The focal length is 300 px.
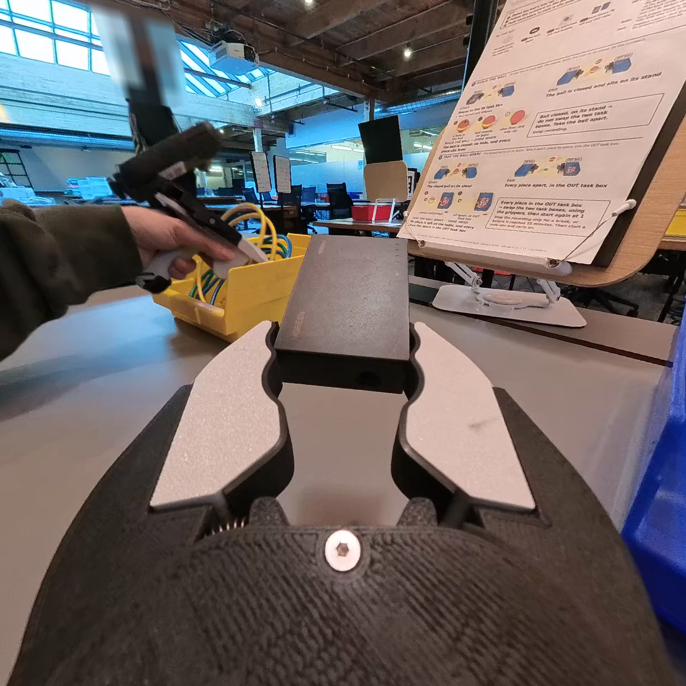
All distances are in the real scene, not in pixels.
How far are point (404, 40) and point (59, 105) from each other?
581.9 cm

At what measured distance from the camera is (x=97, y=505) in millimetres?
60

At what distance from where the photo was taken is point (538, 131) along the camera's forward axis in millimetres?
406

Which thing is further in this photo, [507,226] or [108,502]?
[507,226]

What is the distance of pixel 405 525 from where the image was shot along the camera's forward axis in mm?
57

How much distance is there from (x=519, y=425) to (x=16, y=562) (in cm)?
25.3

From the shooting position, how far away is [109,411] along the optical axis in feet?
0.887

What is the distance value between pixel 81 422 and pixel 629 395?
19.82 inches

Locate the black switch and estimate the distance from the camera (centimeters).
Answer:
(349, 294), 13.2 centimeters

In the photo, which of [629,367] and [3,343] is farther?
[629,367]

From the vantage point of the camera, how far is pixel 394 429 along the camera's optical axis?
9.84 inches

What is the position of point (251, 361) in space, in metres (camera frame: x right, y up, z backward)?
(-0.030, -0.006, -0.100)

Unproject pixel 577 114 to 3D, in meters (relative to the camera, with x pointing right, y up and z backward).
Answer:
(0.297, 0.290, -0.379)

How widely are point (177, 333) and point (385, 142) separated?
6.255ft

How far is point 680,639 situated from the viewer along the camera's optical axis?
13.1cm

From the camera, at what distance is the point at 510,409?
83 mm

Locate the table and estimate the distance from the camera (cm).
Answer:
(83, 391), 29.8 cm

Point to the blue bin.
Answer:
(673, 468)

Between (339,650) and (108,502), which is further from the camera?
(108,502)

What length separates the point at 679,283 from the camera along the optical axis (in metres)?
1.919
